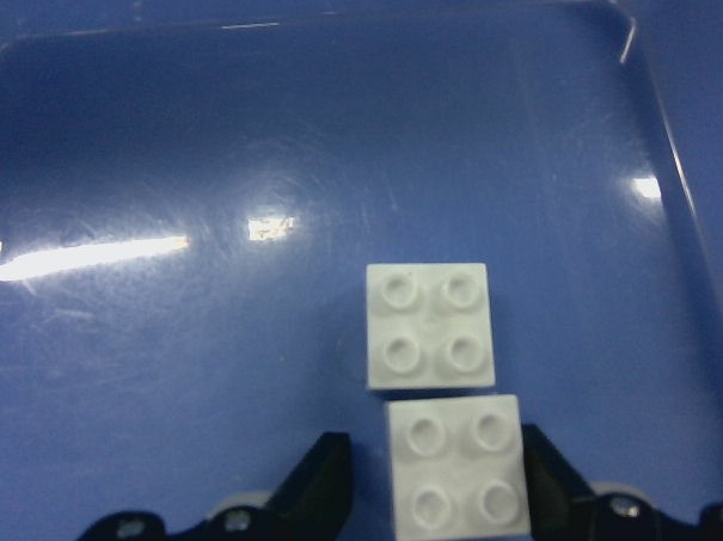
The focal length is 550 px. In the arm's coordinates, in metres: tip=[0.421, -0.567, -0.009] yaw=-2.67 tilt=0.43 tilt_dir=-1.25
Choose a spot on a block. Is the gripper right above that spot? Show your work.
Block: at (428, 319)
Spot straight below the gripper: (427, 458)
Error right in the picture ≈ -0.002 m
Error up in the picture ≈ 0.034 m
Picture right, in the arm's axes = (cos(yaw), sin(yaw)) = (cos(-2.67), sin(-2.67)) = (-0.891, -0.454)
Picture up, in the arm's axes = (-sin(yaw), cos(yaw)) = (0.454, -0.891)
Move = error right × picture right + error up × picture up = -0.002 × (-0.891, -0.454) + 0.034 × (0.454, -0.891) = (0.017, -0.029) m
Goal = tip + move = (0.421, -0.567) + (0.017, -0.029) = (0.438, -0.596) m
Length of the move = √(0.017² + (-0.029)²) = 0.034 m
Lined up (within 0.02 m)? 0.034 ≥ 0.02, so no
